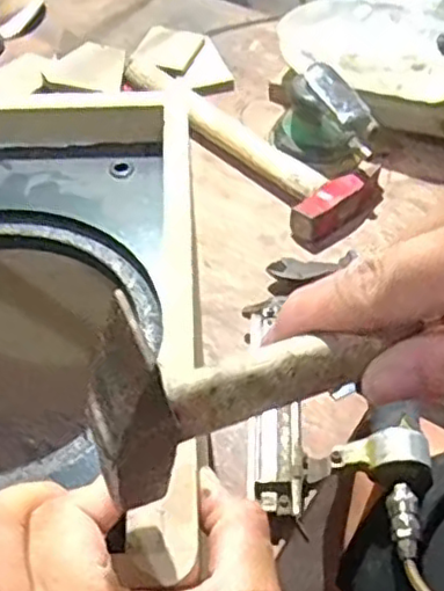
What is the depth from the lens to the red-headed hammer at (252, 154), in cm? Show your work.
Edges: (124, 75), (381, 193)
Physical size across the line of sight ≈ 32.8 cm
Apparent size = sqrt((381 - 124)^2 + (193 - 75)^2) = 283 px
Focal length ≈ 730 px
Distance = focal length * physical size / apparent size = 730 * 32.8 / 283 = 84.6 cm
